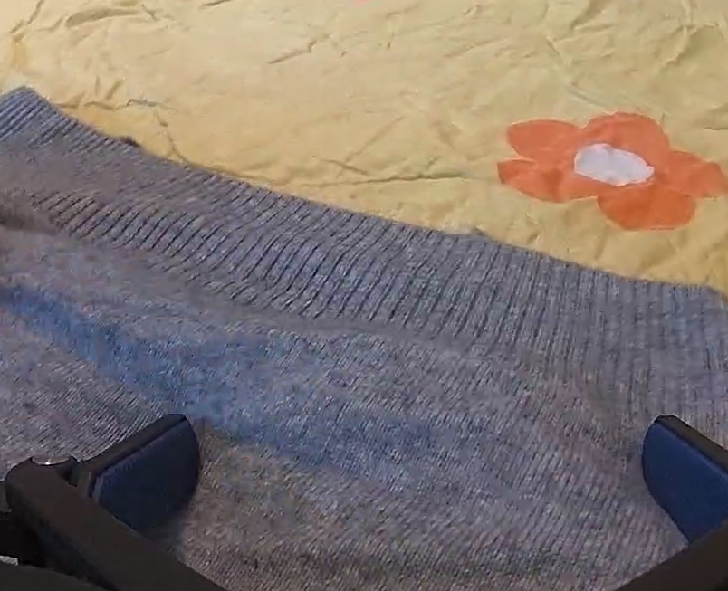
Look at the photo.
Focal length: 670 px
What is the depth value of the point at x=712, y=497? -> 9.2 cm
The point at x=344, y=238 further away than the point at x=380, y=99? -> no
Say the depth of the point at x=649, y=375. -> 14.0 cm
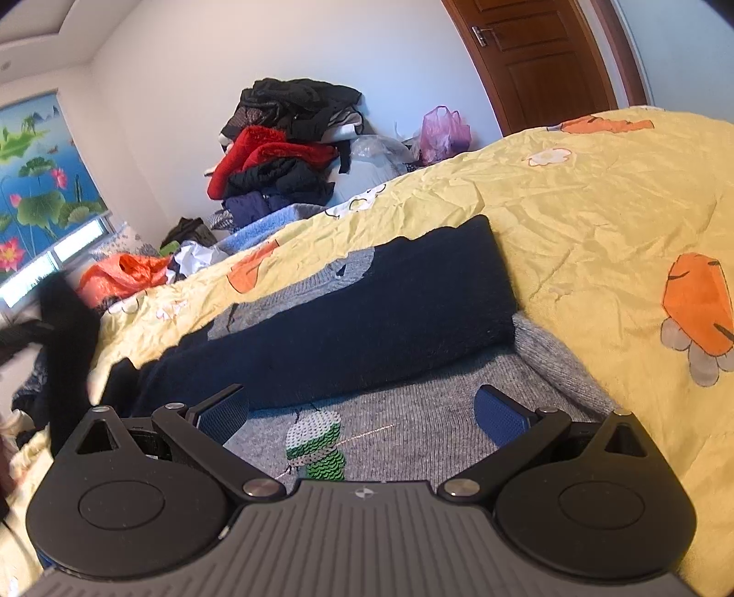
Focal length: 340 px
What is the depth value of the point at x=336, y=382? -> 19.2 cm
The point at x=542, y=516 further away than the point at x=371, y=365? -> no
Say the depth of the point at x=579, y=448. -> 7.2 cm
